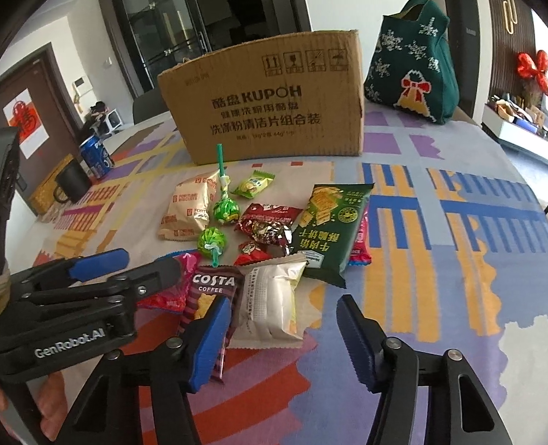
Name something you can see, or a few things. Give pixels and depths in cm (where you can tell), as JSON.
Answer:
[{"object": "Pepsi can", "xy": [96, 158]}, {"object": "patterned cloth", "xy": [463, 242], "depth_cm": 14.3}, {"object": "brown Costa packet", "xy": [215, 290]}, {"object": "cardboard box", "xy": [269, 100], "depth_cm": 21.3}, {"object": "black mug", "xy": [74, 182]}, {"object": "green knitted bag", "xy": [415, 60]}]

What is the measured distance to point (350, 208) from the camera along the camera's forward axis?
0.156 m

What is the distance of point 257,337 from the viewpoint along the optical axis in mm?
121

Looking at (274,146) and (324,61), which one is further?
(274,146)

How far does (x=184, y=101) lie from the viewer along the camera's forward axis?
0.748 feet

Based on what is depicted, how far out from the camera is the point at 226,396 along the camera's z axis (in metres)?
0.111

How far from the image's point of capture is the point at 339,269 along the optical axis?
13.3cm

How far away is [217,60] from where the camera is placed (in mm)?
182

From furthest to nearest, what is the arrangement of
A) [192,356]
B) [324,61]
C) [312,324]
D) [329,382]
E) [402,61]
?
[402,61] → [324,61] → [312,324] → [329,382] → [192,356]

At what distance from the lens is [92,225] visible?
0.977ft

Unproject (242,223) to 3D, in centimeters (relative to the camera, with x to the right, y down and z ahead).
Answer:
(-2.7, 0.0, 19.0)

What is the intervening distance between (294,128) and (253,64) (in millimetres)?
86

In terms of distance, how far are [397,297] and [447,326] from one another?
0.045 m

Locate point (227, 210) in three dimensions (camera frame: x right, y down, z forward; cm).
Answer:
(-4.2, -1.1, 20.0)

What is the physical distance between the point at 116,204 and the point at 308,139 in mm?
321

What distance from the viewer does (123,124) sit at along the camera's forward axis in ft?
5.535

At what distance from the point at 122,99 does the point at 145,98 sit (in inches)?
46.25

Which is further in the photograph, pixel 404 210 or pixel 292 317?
pixel 404 210
